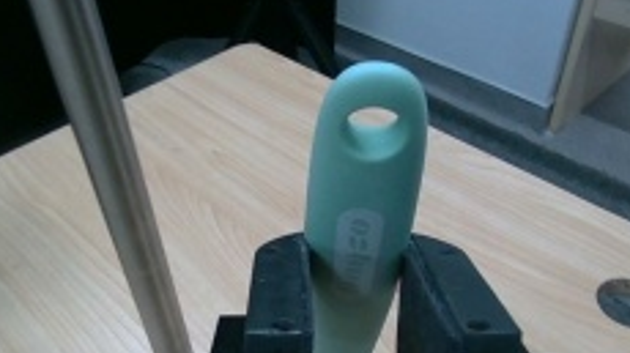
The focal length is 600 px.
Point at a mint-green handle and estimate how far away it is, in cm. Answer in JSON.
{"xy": [365, 168], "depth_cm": 9.1}
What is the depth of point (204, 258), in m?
0.502
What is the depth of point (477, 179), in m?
0.557
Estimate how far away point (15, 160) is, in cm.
61.5
